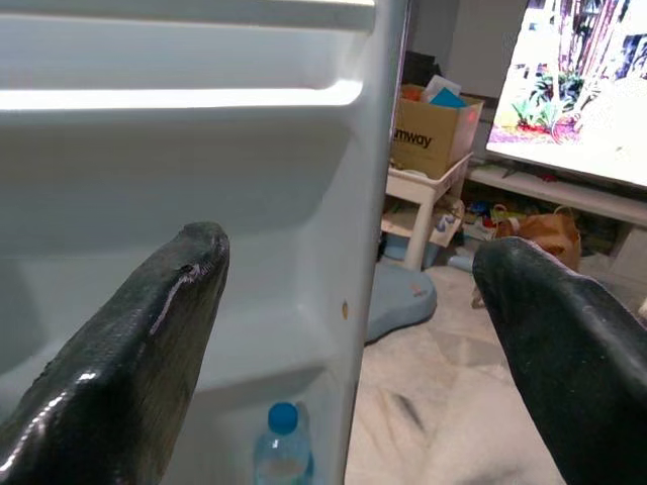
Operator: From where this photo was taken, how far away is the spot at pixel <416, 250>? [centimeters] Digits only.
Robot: 146.7
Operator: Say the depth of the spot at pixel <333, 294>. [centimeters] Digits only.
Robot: 32.1
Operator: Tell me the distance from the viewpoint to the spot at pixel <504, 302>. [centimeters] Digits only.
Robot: 8.9
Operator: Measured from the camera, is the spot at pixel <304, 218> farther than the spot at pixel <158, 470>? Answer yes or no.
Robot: Yes
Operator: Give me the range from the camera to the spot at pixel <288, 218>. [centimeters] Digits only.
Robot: 32.5
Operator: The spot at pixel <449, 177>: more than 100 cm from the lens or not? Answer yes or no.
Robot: Yes
